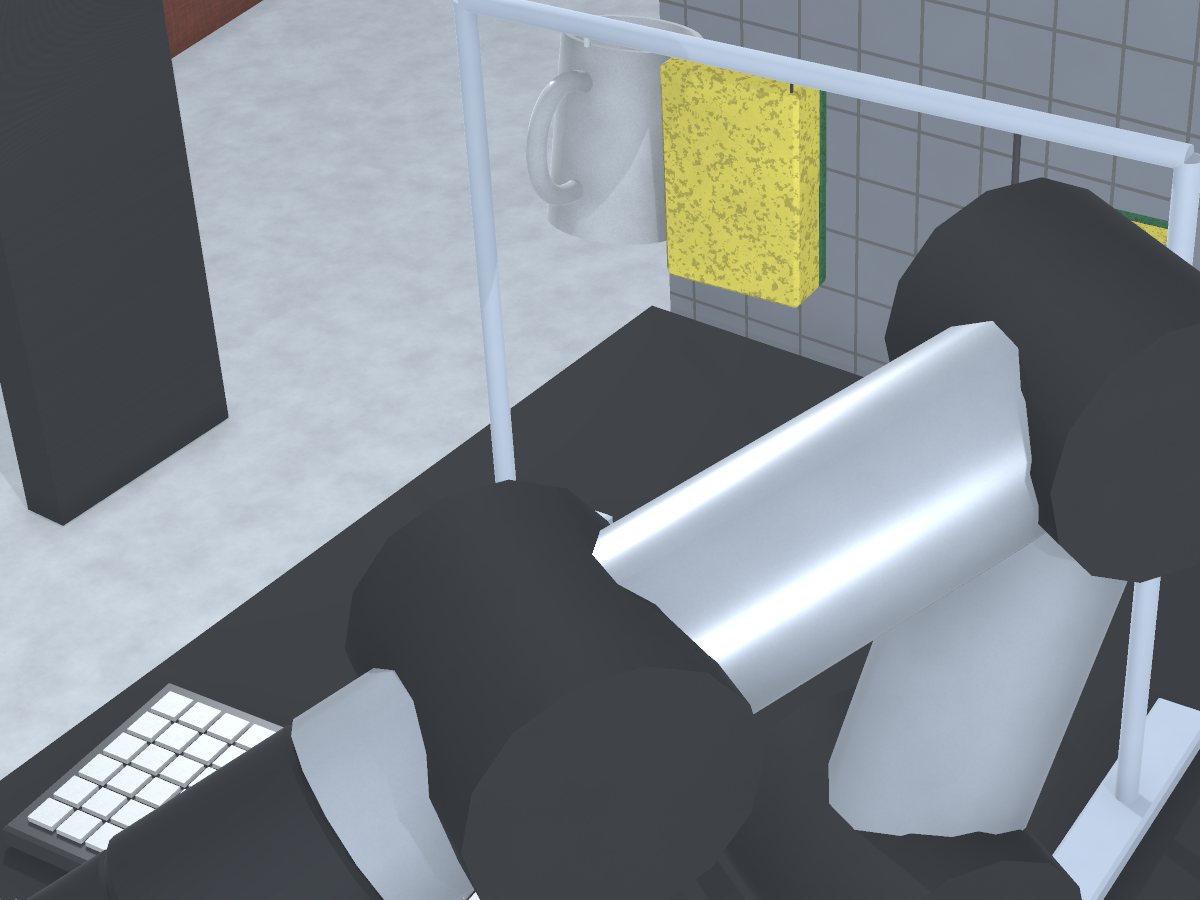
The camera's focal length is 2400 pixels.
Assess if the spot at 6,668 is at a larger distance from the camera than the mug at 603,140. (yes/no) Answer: yes
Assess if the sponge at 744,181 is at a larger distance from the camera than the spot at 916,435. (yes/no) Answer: yes
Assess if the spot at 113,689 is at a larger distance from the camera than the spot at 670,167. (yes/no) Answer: yes
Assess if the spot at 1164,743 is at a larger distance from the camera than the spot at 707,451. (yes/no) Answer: no
